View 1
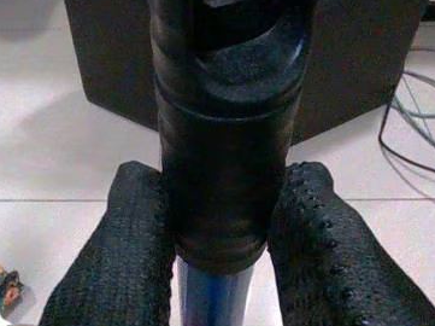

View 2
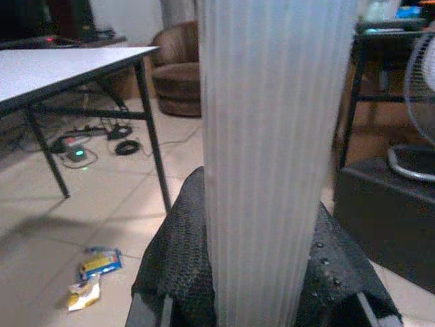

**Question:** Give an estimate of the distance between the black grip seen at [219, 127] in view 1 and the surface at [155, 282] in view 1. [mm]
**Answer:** I get 24 millimeters.

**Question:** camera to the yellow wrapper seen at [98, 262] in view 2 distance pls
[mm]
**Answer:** Depth: 986 millimeters.

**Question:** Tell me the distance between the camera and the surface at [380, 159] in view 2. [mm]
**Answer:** That's 934 millimeters.

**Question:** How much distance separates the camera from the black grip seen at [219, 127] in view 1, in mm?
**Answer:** I'd estimate 73 millimeters.

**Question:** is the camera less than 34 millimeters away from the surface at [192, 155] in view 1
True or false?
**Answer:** false

